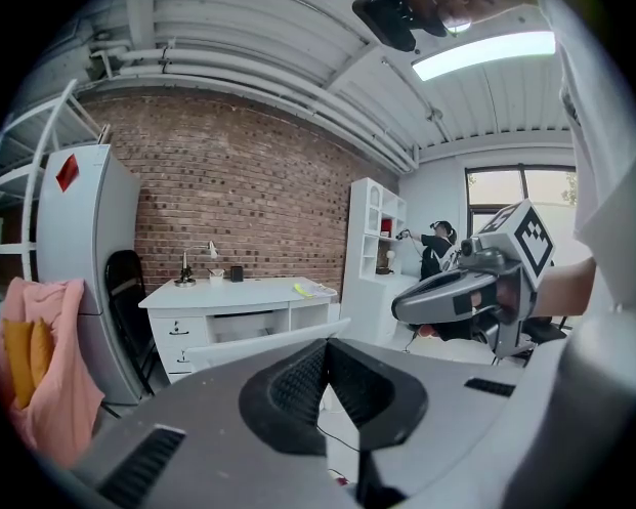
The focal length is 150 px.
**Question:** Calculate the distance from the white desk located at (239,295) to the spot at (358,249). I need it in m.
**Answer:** Straight line: 1.302 m.

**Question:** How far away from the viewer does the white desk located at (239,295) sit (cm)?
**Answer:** Somewhere near 90.7 cm.

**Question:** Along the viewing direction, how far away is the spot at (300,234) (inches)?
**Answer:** Roughly 63.2 in.

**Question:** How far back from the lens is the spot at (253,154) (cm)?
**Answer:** Its depth is about 126.0 cm.

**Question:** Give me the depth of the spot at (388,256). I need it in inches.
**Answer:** Around 88.0 in.

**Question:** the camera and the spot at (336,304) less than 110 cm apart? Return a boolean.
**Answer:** false

